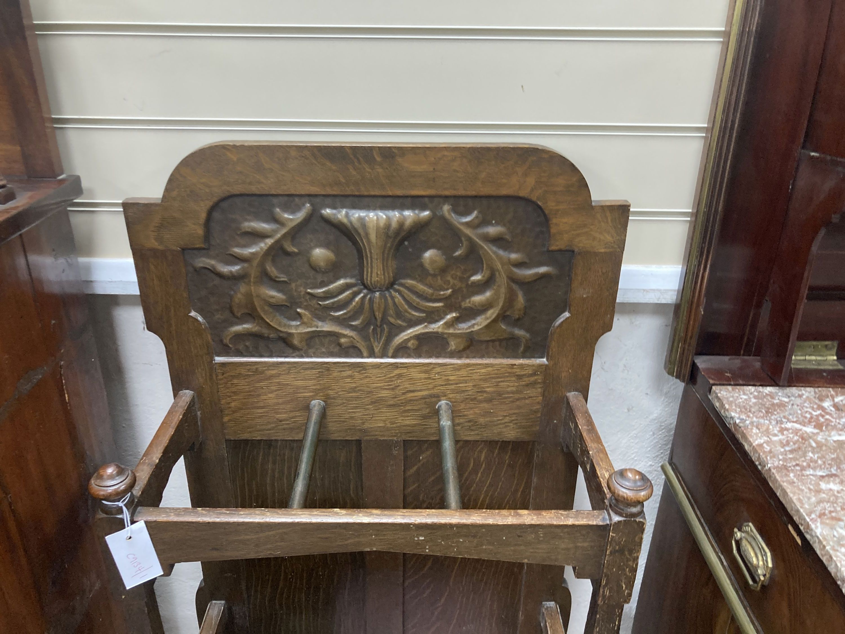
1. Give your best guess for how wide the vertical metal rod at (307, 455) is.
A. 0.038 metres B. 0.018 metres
B
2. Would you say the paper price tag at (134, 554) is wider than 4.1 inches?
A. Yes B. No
B
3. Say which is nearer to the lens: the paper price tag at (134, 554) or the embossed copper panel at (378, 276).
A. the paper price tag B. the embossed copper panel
A
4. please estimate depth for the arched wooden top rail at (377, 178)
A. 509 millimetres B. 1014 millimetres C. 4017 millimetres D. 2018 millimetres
B
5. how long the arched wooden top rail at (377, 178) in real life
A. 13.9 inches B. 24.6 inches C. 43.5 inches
B
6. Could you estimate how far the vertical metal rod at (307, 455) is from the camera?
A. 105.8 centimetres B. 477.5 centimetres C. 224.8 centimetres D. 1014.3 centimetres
A
